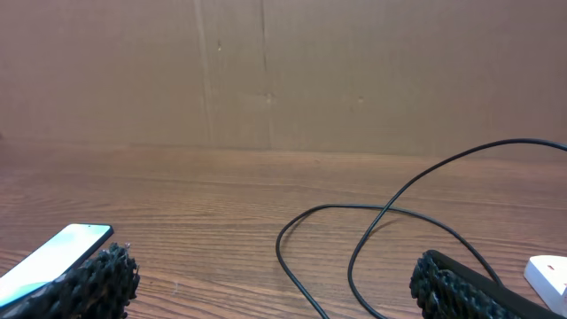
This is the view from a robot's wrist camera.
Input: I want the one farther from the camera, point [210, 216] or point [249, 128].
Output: Point [249, 128] is further.
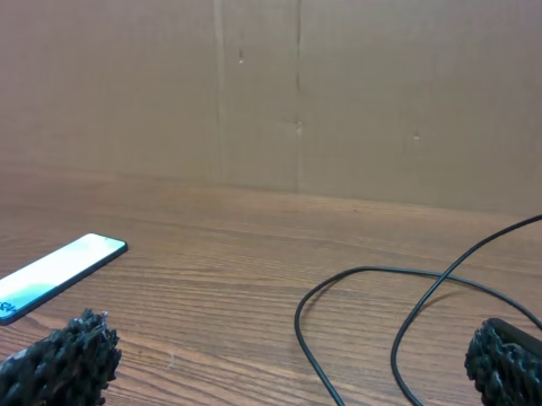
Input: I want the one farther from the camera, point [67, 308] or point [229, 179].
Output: Point [229, 179] is further.
